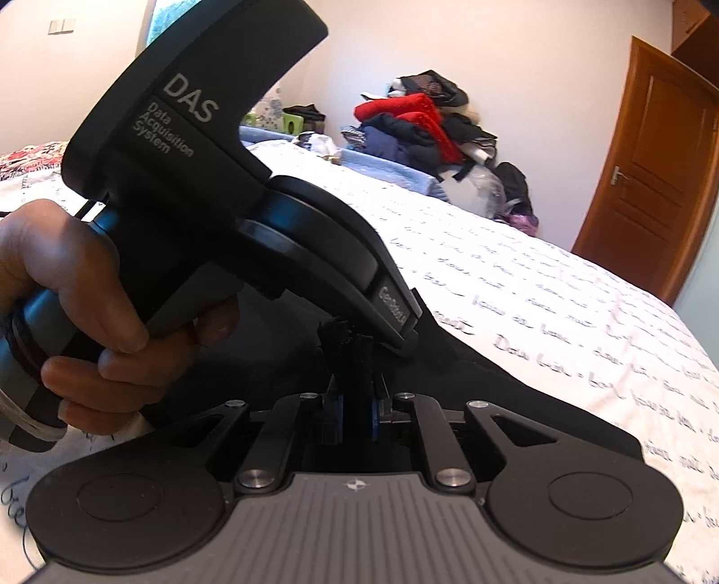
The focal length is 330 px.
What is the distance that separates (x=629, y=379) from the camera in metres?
0.24

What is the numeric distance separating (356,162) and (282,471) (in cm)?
114.7

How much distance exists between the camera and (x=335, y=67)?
2441mm

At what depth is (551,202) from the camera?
2085 mm

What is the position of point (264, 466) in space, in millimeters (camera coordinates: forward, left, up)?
(61, 20, -34)

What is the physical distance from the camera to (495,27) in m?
1.72

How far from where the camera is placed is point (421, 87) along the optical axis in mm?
1781

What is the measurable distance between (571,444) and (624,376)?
279 millimetres

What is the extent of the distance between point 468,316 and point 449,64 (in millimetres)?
2574

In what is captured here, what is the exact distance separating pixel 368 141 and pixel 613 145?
1.75 meters

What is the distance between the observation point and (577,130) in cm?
178.7

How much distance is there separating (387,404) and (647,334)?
1.539ft

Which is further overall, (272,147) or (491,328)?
(272,147)

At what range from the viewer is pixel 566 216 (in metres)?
2.06

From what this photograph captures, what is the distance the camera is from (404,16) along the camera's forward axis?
1973 millimetres

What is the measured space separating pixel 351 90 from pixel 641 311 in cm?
281.6

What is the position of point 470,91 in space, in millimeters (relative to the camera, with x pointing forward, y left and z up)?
(2045, -821, 1557)

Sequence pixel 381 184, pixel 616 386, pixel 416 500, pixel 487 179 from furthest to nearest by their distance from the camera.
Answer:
pixel 487 179
pixel 381 184
pixel 616 386
pixel 416 500

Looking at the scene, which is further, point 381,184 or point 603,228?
point 603,228

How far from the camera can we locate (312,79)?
257.8cm

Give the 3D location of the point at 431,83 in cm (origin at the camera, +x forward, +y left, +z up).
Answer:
(177.3, -45.4, 138.1)

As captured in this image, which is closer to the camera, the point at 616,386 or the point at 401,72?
the point at 616,386

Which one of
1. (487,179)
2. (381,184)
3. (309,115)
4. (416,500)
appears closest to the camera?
(416,500)
